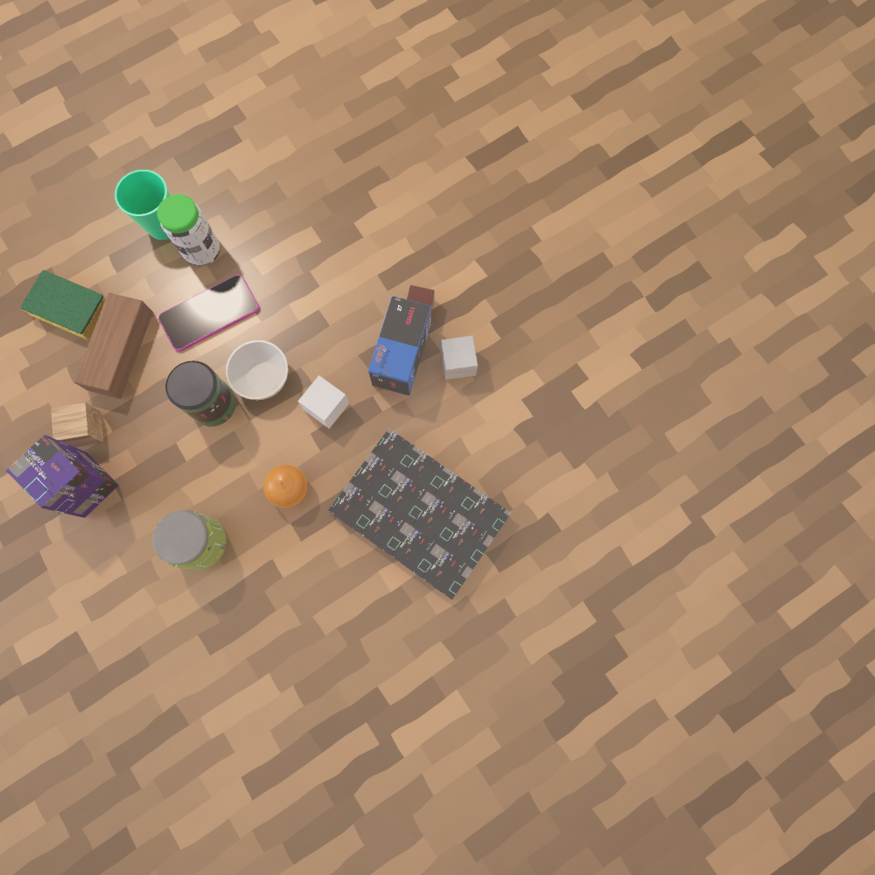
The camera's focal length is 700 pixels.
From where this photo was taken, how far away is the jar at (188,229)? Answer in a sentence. The jar at (188,229) appears at a camera distance of 106.3 cm.
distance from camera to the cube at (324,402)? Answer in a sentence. Relative to the camera, the cube at (324,402) sits at a depth of 106.7 cm.
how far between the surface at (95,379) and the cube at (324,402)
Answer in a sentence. The distance separating the surface at (95,379) and the cube at (324,402) is roughly 35.4 cm.
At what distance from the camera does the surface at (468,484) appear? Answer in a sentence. The distance between the lens and the surface at (468,484) is 106.8 cm.
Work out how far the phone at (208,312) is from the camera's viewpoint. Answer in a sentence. The z-distance from the camera to the phone at (208,312) is 114.4 cm.
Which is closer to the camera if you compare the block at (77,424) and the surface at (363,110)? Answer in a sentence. Of the two, the block at (77,424) and the surface at (363,110), the one nearest the camera is the block at (77,424).
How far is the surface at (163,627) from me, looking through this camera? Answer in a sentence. Measured from the camera, the surface at (163,627) is 104.1 cm away.
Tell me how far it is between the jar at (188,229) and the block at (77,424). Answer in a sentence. The real-world distance between the jar at (188,229) and the block at (77,424) is approximately 33.9 cm.
